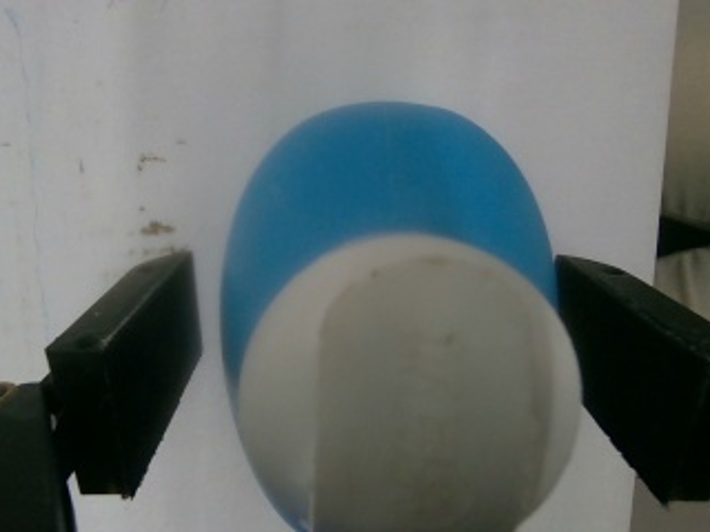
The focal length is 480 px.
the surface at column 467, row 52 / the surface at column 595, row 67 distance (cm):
6
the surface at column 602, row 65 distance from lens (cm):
22
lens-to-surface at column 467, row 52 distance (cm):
22
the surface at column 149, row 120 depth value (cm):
22
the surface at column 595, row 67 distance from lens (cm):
22
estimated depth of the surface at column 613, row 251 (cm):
23
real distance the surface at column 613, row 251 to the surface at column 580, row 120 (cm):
6
